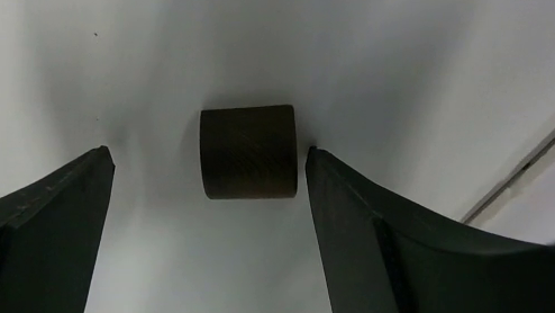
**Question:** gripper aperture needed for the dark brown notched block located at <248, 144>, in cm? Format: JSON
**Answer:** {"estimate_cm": 2.9}

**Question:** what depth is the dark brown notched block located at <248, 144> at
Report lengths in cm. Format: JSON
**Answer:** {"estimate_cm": 13.5}

